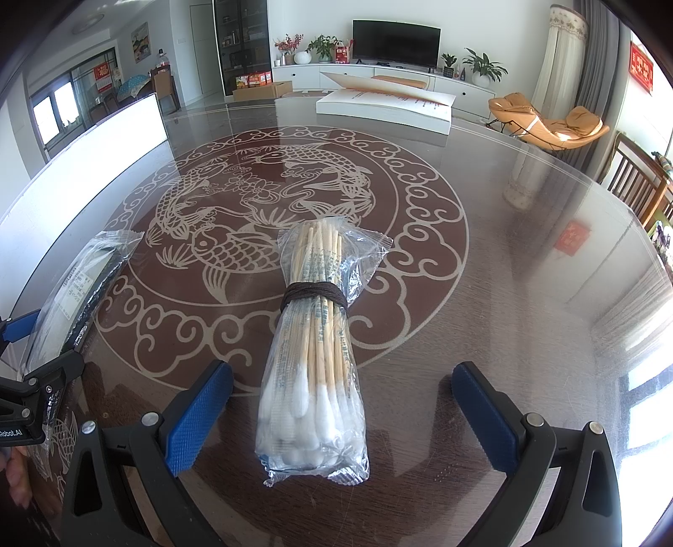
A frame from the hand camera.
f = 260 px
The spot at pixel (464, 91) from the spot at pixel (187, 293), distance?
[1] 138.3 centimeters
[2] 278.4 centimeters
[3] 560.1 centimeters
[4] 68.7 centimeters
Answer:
2
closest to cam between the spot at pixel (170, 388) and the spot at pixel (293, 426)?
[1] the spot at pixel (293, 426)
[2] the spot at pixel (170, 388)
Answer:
1
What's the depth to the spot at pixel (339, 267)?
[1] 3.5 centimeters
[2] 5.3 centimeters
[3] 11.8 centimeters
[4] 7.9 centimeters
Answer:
3
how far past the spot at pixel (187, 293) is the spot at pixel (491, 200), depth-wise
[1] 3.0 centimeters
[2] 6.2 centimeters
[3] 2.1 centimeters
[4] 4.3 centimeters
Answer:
2
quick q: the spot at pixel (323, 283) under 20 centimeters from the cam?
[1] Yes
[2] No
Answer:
1
